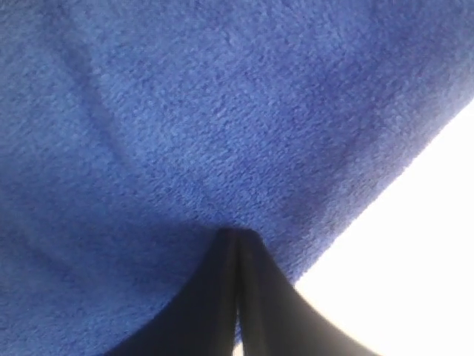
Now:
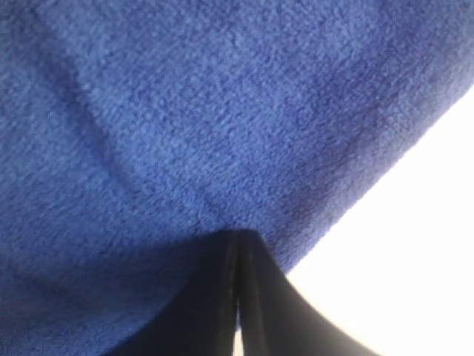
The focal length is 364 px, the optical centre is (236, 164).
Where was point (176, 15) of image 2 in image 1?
moved
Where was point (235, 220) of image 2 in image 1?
moved
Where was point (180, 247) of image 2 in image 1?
moved
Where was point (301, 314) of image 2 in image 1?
on the gripper
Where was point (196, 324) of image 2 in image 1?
on the gripper
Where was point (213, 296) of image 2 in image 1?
on the gripper
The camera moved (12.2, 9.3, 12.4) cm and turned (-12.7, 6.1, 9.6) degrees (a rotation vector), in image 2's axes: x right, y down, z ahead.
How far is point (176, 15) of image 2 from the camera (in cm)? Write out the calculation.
In image 1: it moved, so can't triangulate
Estimated depth ≈ 8.2 cm
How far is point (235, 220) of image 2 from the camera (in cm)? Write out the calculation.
In image 1: it moved, so can't triangulate
Estimated depth ≈ 11.2 cm
